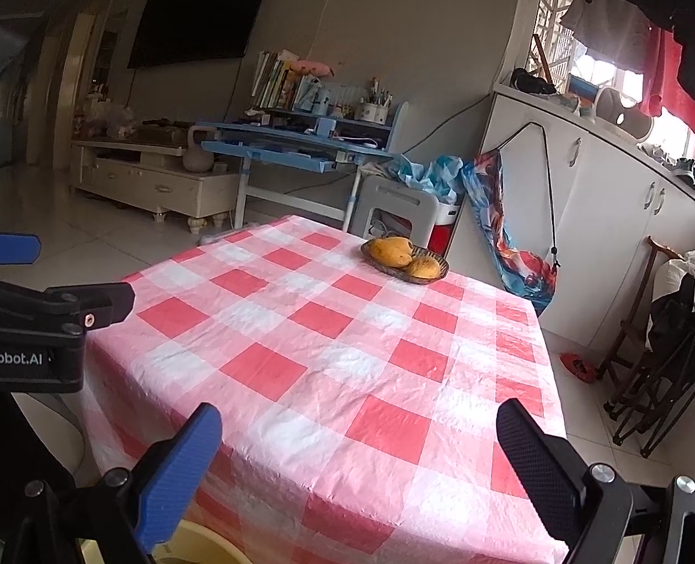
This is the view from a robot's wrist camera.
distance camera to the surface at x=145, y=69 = 73.9 in
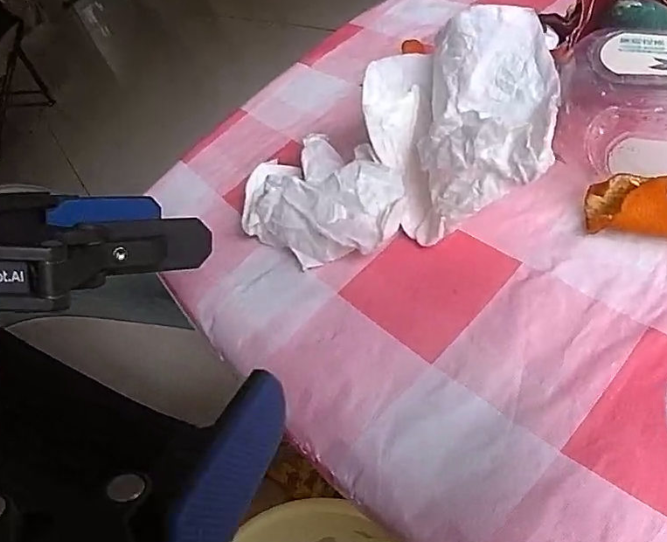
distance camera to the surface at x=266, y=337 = 9.2 in
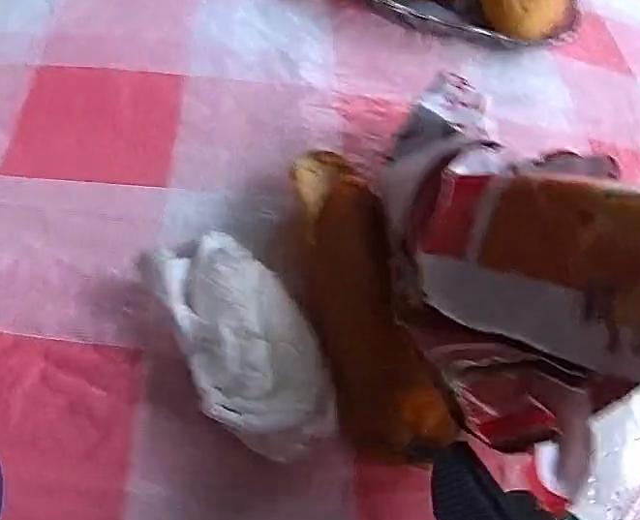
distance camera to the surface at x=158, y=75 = 8.2 in
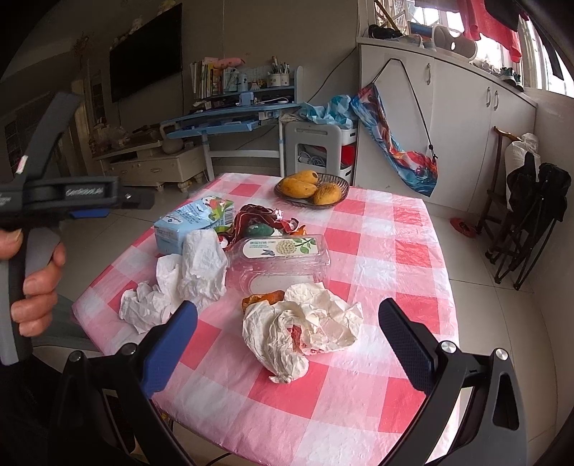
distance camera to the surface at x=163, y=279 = 8.5 in
